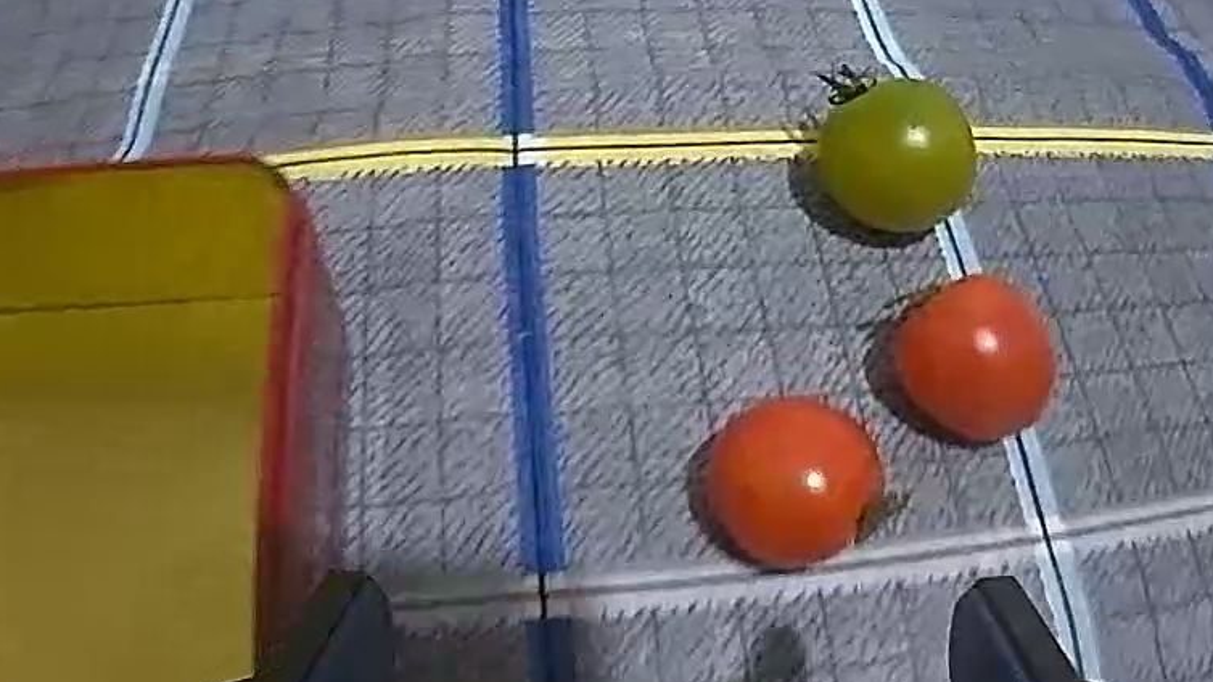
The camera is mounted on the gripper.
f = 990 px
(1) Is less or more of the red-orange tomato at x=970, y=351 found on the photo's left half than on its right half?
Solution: less
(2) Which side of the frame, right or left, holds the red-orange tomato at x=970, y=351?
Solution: right
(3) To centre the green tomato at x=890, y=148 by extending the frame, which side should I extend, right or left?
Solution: right
